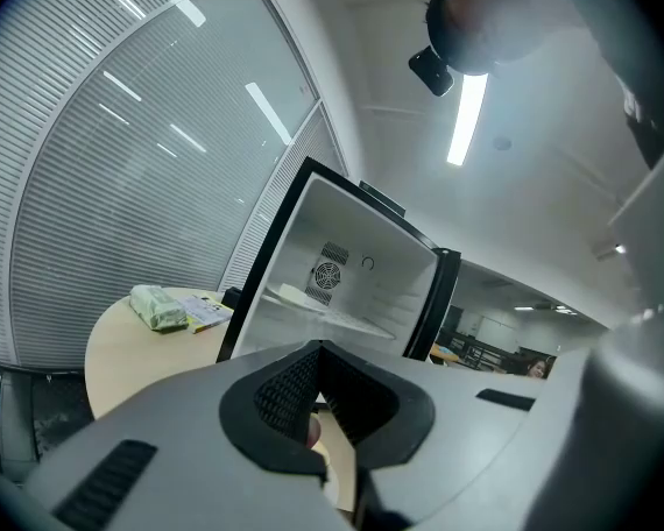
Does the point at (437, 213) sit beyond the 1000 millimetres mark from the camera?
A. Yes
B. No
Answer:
A.
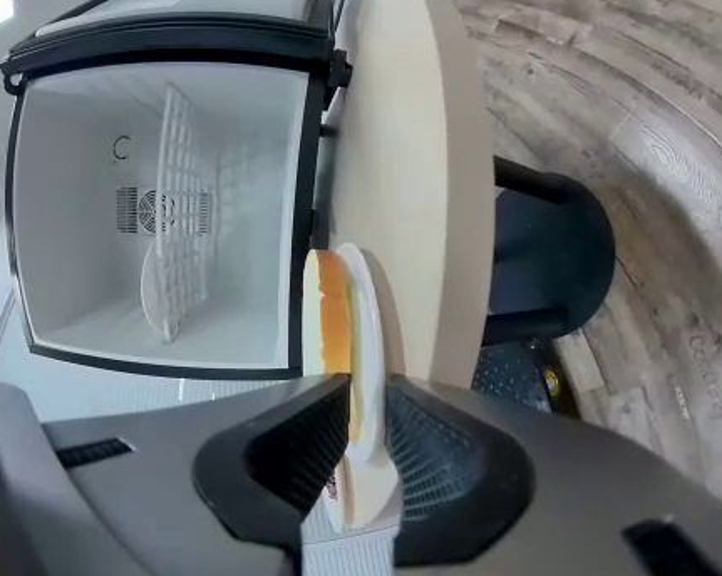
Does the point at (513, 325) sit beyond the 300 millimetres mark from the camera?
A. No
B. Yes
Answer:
B.
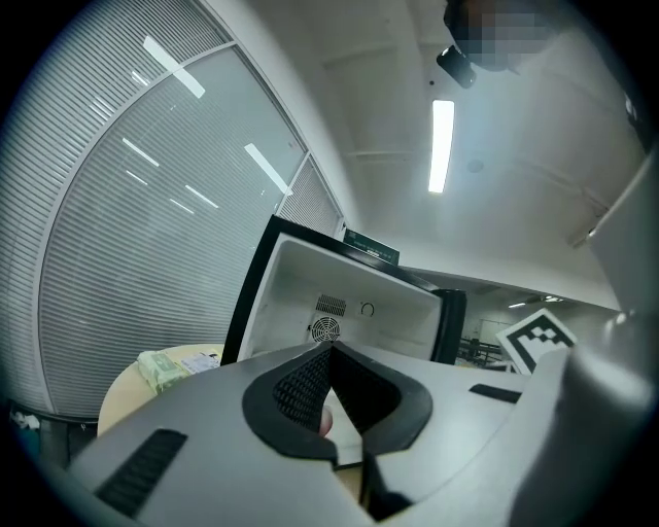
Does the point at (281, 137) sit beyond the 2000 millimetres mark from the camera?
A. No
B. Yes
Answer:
A.
